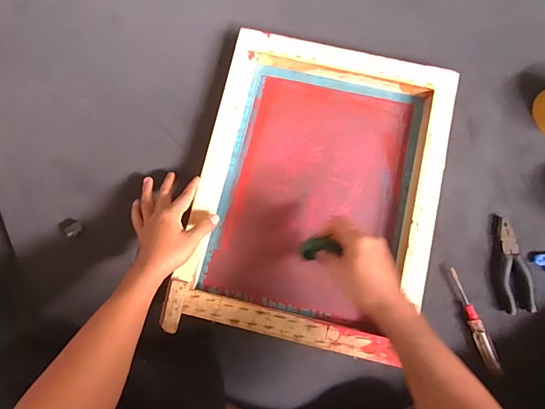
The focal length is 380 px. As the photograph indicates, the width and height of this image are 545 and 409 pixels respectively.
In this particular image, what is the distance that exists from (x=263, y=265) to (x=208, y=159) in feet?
0.64

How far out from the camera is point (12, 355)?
1.580 ft

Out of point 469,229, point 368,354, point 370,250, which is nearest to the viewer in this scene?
point 370,250

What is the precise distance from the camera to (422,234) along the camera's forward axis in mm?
593

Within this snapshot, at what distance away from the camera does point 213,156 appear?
24.19 inches

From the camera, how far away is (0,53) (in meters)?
0.65

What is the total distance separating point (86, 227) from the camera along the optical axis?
0.61m

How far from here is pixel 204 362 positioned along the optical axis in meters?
0.55

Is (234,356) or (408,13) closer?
(234,356)

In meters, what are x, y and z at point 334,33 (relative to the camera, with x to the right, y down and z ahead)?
(0.108, -0.299, 0.677)

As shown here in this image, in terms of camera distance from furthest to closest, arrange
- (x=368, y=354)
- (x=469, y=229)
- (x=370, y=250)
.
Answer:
1. (x=469, y=229)
2. (x=368, y=354)
3. (x=370, y=250)

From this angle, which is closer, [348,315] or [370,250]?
[370,250]

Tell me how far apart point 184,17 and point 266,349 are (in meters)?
0.60

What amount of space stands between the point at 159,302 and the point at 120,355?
0.454ft

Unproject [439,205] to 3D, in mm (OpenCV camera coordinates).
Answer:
(252, 2, 598)

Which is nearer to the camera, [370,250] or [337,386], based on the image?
[370,250]

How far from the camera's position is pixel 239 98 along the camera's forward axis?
640mm

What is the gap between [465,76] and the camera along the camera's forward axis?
656 millimetres

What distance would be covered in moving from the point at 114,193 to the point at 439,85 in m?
0.56

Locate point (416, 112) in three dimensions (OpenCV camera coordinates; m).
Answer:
(0.243, -0.156, 0.665)

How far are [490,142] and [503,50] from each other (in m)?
0.16

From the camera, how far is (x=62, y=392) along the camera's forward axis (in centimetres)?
36.8

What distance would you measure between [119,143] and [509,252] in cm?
64.8
